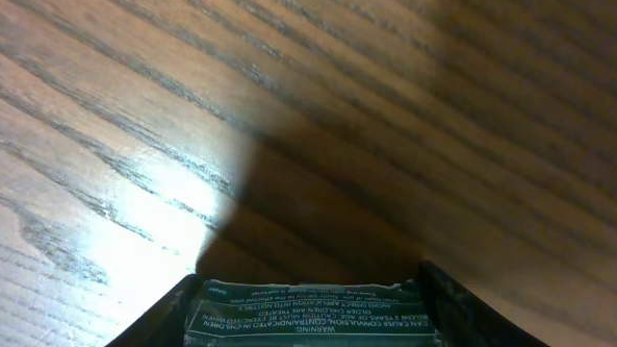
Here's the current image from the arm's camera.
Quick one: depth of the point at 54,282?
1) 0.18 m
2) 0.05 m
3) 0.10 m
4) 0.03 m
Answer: 3)
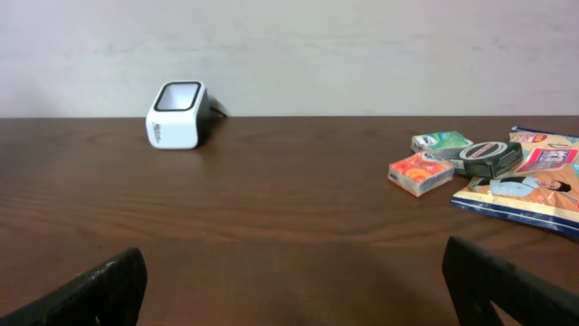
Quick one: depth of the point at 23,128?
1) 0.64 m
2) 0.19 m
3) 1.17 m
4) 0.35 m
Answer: 1)
